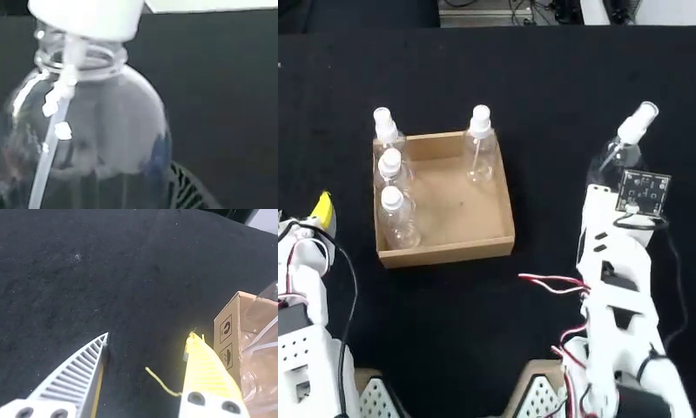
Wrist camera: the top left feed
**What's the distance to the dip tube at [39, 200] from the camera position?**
about 9.9 cm

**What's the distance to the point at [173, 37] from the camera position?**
about 39.2 cm

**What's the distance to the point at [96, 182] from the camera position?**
about 9.9 cm

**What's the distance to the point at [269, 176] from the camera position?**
about 27.4 cm

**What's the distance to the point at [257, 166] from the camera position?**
about 27.9 cm

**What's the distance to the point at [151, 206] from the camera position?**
about 10.6 cm

